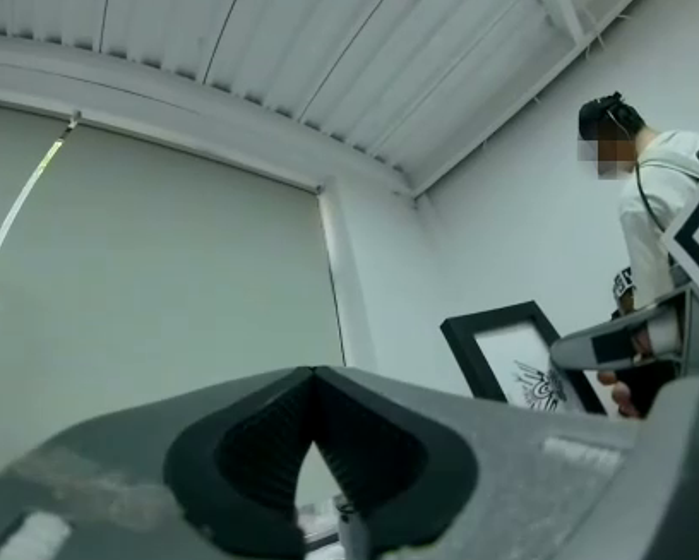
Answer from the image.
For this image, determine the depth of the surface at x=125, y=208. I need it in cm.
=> The surface at x=125, y=208 is at a depth of 89.7 cm.
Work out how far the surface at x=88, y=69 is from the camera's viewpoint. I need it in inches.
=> The camera is separated from the surface at x=88, y=69 by 26.1 in.
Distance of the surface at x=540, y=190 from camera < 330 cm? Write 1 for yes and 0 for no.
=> 1
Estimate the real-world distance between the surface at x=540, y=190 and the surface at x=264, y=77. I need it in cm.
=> The Euclidean distance from the surface at x=540, y=190 to the surface at x=264, y=77 measures 197.4 cm.
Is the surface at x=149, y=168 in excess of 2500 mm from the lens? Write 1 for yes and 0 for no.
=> 0
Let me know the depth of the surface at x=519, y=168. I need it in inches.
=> The surface at x=519, y=168 is at a depth of 65.3 in.
